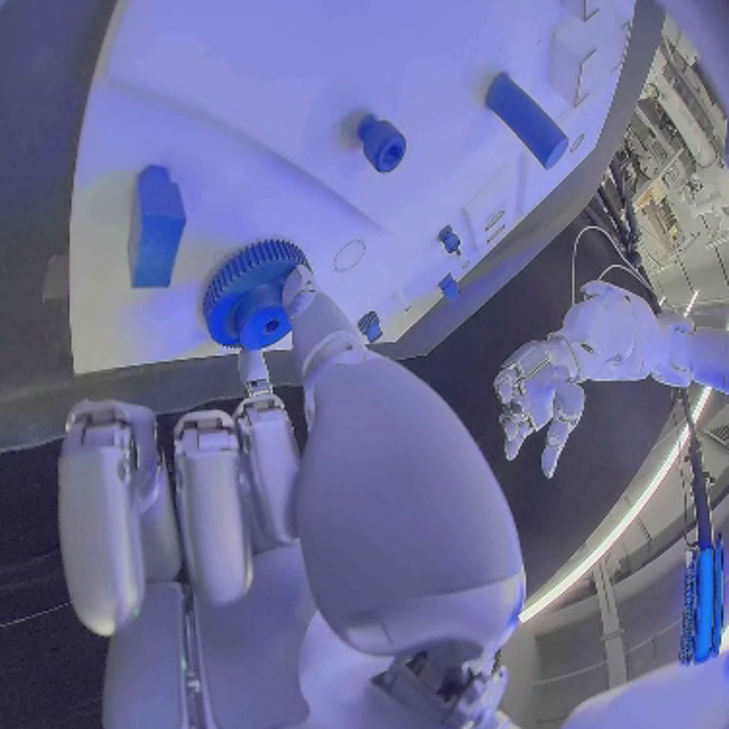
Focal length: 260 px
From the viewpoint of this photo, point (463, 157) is thirteen centimetres away.
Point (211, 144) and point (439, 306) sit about forty centimetres from each other.
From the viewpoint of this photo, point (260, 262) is eleven centimetres away.
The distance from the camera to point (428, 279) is twenty-nine centimetres.
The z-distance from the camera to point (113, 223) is six centimetres.
